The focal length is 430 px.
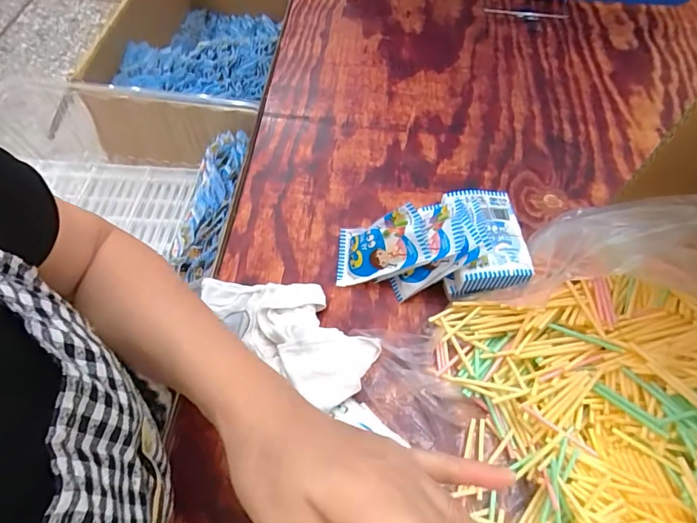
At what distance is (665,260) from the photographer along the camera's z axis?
0.316 metres

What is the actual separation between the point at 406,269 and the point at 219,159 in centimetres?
41.0

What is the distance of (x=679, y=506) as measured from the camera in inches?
11.52

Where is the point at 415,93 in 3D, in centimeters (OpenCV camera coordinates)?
(9.5, -23.7, 59.8)

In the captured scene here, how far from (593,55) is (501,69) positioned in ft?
0.538

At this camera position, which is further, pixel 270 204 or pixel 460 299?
pixel 270 204

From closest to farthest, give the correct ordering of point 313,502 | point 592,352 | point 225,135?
1. point 313,502
2. point 592,352
3. point 225,135

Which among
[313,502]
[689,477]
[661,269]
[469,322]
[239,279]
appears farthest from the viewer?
[239,279]

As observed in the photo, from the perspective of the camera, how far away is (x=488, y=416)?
0.371 m

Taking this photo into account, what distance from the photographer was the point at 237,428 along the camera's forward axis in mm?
234

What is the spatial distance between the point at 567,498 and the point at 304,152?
17.34 inches

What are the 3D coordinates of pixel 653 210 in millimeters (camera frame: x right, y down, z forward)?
(238, -40, 319)

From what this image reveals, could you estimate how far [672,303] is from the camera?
1.129 ft

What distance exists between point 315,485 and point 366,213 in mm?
330

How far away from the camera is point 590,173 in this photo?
0.520m

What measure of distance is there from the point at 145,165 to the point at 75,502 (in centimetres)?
73.0

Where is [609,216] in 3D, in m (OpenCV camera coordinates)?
(0.216, -0.037, 0.342)

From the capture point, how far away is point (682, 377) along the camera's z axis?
310mm

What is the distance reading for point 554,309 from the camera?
1.249 feet

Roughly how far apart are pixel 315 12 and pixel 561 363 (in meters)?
0.627

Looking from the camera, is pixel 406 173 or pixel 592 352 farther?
pixel 406 173

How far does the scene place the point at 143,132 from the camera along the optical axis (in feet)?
2.513
